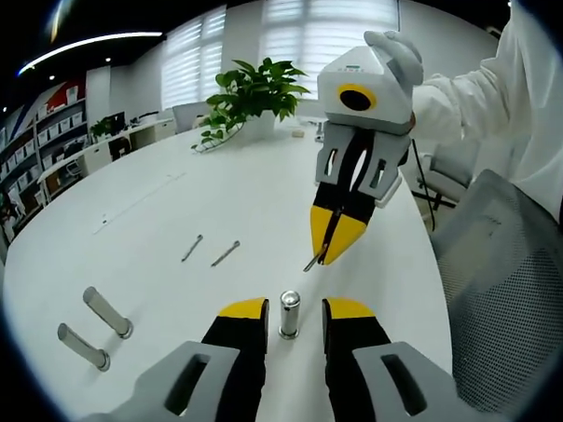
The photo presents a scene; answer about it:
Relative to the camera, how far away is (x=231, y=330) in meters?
0.07

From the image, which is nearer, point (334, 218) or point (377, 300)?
point (334, 218)

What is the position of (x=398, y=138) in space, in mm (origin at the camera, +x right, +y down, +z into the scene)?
(97, -62, 136)

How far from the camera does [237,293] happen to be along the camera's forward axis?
19.4 centimetres

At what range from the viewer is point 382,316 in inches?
6.47

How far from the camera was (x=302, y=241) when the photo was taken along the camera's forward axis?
26.7 centimetres

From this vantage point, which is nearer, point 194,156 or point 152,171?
point 152,171

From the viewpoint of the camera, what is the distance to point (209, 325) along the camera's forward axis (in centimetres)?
15.8

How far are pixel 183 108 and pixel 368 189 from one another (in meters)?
1.68

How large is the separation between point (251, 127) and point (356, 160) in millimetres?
674

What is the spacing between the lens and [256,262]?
0.23 metres

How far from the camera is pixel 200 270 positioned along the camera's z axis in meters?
0.22

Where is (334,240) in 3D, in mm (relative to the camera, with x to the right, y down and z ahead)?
(43, 24, 155)

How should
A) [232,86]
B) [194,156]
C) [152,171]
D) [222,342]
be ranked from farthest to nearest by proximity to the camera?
[232,86]
[194,156]
[152,171]
[222,342]

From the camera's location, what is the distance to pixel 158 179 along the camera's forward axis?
1.470 ft

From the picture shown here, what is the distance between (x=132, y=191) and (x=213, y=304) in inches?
15.91

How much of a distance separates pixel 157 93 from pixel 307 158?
431.8cm

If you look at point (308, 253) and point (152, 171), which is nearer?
point (308, 253)

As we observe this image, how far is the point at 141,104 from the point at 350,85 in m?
5.26

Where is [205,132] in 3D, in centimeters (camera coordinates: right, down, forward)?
(-27.6, -28.1, 63.4)

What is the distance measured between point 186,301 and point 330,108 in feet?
0.77

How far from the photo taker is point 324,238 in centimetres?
16.0

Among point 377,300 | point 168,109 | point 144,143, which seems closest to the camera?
point 377,300
